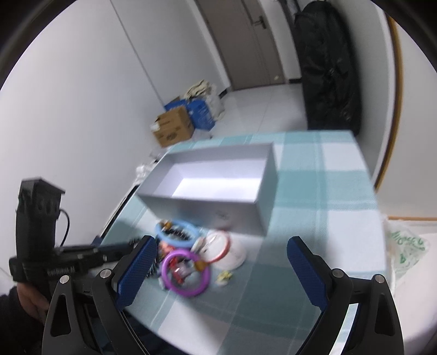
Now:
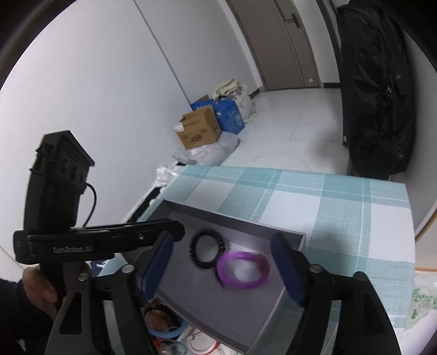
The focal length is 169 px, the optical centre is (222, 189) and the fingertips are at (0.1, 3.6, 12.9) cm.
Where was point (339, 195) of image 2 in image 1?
[297, 142]
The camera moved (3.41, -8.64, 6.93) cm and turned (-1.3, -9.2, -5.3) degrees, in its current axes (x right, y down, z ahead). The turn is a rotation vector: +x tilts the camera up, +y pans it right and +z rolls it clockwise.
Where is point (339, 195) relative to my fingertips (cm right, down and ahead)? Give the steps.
Same point in image 1: (297, 142)
Lens distortion: too large to triangulate
Estimated depth ≈ 18.5 cm
Right of the camera ≈ 15.6 cm
Down from the camera ≈ 0.8 cm
From the fingertips = (right, down, depth) - fingertips = (15.6, 0.8, 18.5) - (0.1, 3.6, 12.9) = (15.5, -2.8, 5.6) cm
Between the fingers? no
